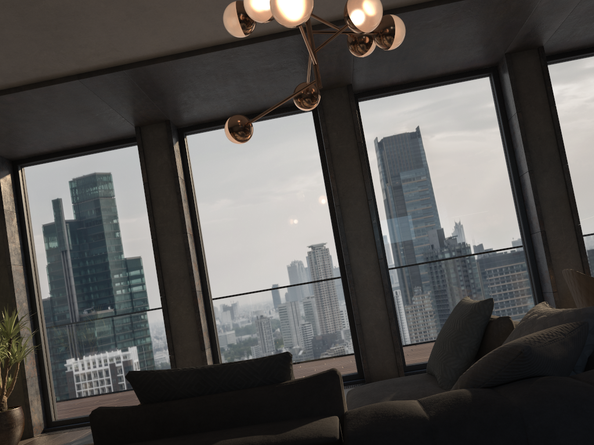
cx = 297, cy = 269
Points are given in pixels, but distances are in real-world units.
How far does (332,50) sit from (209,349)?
3.11 m

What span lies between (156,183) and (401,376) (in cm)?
316

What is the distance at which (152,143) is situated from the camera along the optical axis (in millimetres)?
5358

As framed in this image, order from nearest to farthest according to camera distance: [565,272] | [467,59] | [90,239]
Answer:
[565,272] < [467,59] < [90,239]

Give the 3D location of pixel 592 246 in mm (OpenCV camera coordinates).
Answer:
(3002, -233, 5204)

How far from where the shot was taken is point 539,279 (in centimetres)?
519

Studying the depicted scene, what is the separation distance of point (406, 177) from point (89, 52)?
3.19 meters

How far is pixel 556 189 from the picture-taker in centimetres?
500

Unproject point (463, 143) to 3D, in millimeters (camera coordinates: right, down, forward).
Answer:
(1746, -1321, 5363)

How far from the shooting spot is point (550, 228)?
499cm

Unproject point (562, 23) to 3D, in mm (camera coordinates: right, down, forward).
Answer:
(2405, -2231, 4642)

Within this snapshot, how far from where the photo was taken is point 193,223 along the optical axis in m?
5.51

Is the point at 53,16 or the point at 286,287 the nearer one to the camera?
the point at 53,16

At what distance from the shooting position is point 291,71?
15.4ft

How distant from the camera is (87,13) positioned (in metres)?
3.43

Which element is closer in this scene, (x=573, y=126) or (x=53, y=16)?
(x=53, y=16)

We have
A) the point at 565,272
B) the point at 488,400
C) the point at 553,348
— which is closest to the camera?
the point at 488,400

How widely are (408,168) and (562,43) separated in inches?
74.9

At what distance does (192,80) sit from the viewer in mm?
4547

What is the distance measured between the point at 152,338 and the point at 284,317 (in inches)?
56.9

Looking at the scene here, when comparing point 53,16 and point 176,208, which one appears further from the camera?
point 176,208

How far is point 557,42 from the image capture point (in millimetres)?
5033

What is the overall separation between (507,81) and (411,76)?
95 cm
